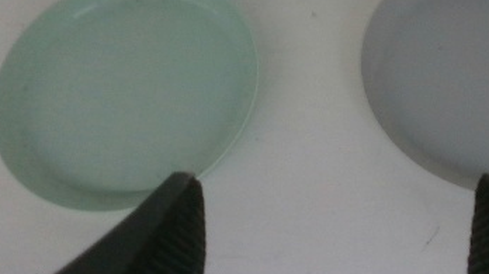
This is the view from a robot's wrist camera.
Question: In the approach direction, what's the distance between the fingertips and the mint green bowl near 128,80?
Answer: 32.4 cm

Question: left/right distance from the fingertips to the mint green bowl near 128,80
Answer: 13.6 cm to the left

